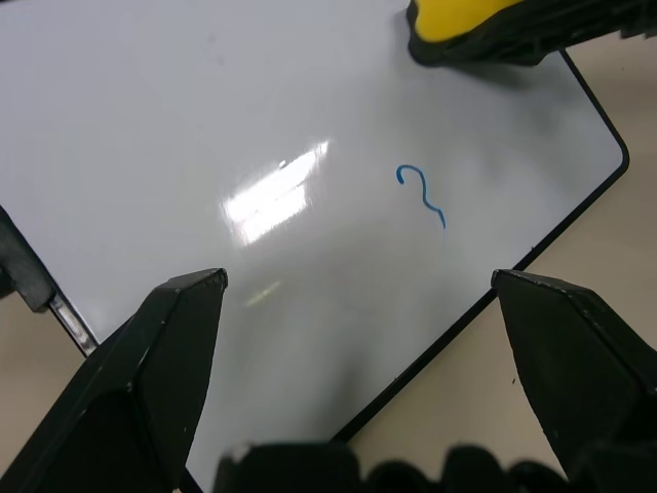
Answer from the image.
Operator: Depth of the surface at (170, 239) from the viewer?
Robot: 13.6 cm
Operator: Depth of the squiggle seen at (424, 194) from the viewer?
Robot: 17.4 cm
Operator: Depth of the surface at (410, 316) from the viewer?
Robot: 16.1 cm
Operator: Depth of the surface at (499, 58) from the viewer?
Robot: 17.0 cm
Operator: Depth of the surface at (377, 180) from the viewer?
Robot: 16.9 cm
Operator: Depth of the surface at (460, 203) from the viewer?
Robot: 17.9 cm
Operator: Distance of the surface at (615, 433) from the lens?
Robot: 6.3 cm
Operator: The squiggle seen at (424, 194) and the surface at (377, 180): distance?
Robot: 2.2 cm
